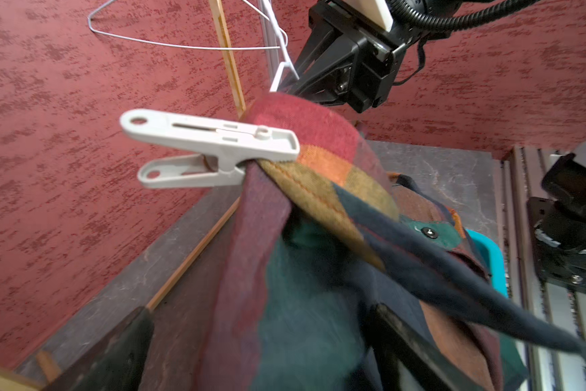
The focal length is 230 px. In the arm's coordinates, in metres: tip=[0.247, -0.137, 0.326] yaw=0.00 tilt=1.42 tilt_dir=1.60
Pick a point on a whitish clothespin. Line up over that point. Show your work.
Whitish clothespin: pixel (234, 135)
Going straight down, the gripper lands at: (260, 315)
Gap right in the picture ~ 0.006 m (measured in the arm's xy plane; from this camera angle, the point appears left of the landing spot)
Gap up in the picture ~ 0.020 m
Picture right, in the arm's axes = (cos(yaw), sin(yaw)) = (cos(0.00), sin(0.00)) = (1.000, 0.000)
Picture up, in the arm's axes = (-sin(yaw), cos(yaw)) = (0.000, 1.000)
Move = gap right * picture right + gap up * picture up = 0.006 * (1.000, 0.000) + 0.020 * (0.000, 1.000) = (0.006, 0.020) m
Target = tip + move = (0.247, -0.137) + (0.006, 0.020) = (0.253, -0.117) m
Distance to move = sqrt(0.006**2 + 0.020**2) = 0.021 m
Lined up to begin with (within 0.02 m)? 0.021 >= 0.02, so no
